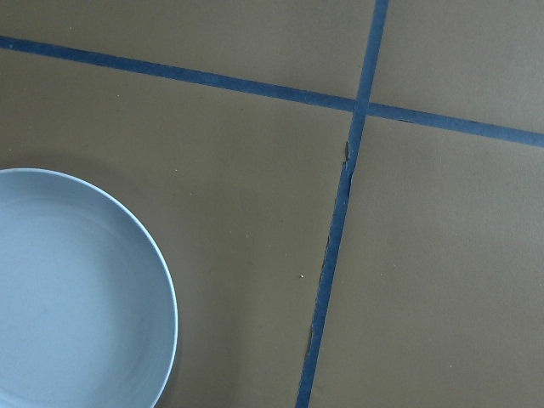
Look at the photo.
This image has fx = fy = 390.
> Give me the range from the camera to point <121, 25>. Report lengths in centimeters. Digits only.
31
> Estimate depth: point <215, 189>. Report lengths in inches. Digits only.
12
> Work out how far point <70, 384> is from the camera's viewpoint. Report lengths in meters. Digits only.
0.32
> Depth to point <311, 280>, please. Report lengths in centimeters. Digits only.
31
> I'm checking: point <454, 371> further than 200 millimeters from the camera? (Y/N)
Y
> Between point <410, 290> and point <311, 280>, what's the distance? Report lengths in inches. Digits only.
3
